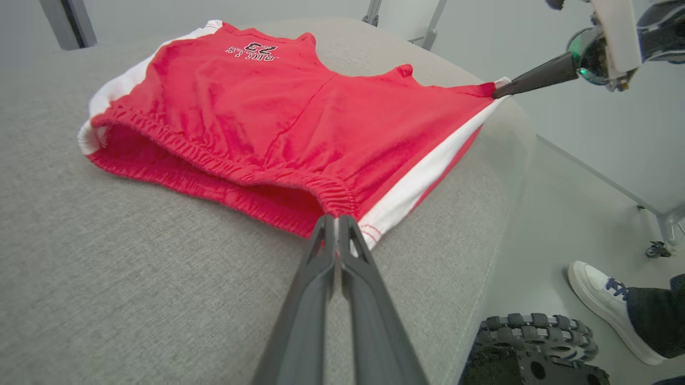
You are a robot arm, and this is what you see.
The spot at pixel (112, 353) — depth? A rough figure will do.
0.11m
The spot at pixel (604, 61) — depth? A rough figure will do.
0.22m
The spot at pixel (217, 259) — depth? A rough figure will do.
0.15m
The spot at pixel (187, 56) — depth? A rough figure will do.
0.26m
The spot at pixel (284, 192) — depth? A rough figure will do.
0.18m
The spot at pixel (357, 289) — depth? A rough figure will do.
0.07m
